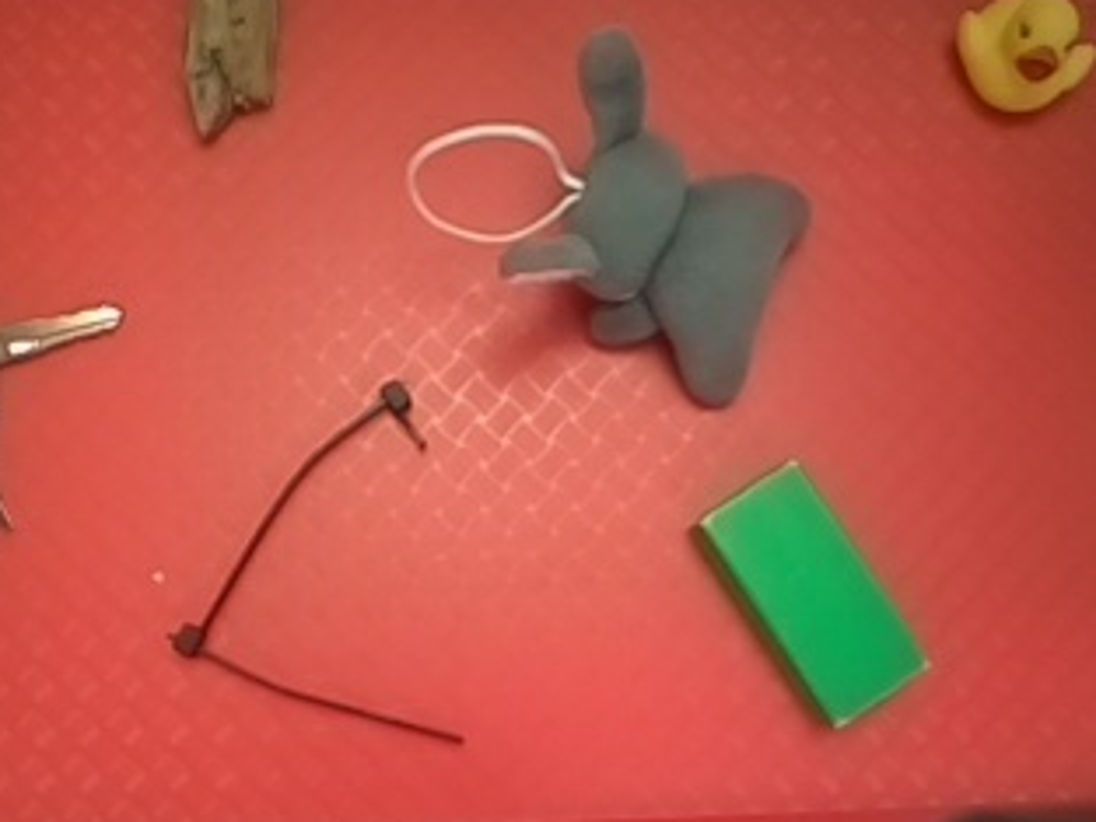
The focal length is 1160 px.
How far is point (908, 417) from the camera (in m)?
0.305
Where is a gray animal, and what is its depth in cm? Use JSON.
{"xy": [684, 253], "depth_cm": 27.3}
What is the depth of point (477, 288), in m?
0.305
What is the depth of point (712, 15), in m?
0.313
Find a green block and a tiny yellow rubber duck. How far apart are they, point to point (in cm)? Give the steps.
Green block: pixel (814, 592), depth ≈ 28.7 cm
Tiny yellow rubber duck: pixel (1027, 50), depth ≈ 30.0 cm
Difference across the image ≈ 15.9 cm
Depth difference = 30.0 − 28.7 = 1.3 cm
Total distance = √(difference across the image² + depth difference²) = √(15.9² + 1.3²) = 16.0 cm
